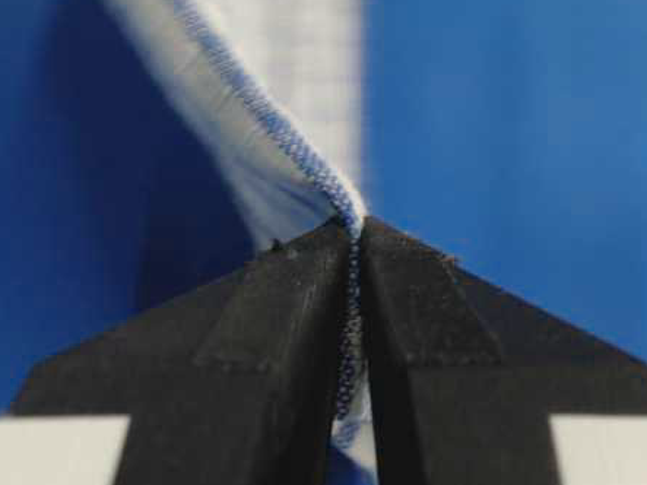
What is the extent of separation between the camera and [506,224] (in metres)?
0.31

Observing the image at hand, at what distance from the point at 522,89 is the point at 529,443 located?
258 mm

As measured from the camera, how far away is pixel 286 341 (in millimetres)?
99

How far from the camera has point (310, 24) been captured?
310mm

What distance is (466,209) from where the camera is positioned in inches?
12.22

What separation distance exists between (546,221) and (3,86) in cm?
18.2

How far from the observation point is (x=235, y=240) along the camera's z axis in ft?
0.93

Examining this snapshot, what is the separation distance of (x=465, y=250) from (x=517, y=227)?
22mm

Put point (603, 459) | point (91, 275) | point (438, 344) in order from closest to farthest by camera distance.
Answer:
point (603, 459)
point (438, 344)
point (91, 275)

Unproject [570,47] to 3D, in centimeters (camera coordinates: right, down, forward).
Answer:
(9.1, -7.2, 34.0)

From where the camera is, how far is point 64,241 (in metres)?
0.27

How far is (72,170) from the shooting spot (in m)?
0.28

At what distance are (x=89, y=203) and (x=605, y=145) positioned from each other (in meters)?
0.18

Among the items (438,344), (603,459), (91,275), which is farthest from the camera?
(91,275)

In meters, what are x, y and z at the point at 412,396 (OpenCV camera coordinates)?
(0.009, 0.016, 0.094)

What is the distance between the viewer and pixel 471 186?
313mm

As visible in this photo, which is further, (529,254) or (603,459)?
(529,254)

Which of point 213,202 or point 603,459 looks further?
point 213,202

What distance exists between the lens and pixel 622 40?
347mm

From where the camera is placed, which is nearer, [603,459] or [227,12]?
[603,459]

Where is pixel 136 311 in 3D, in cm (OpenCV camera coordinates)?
(-5.4, 2.0, 27.0)

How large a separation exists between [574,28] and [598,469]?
0.959 feet
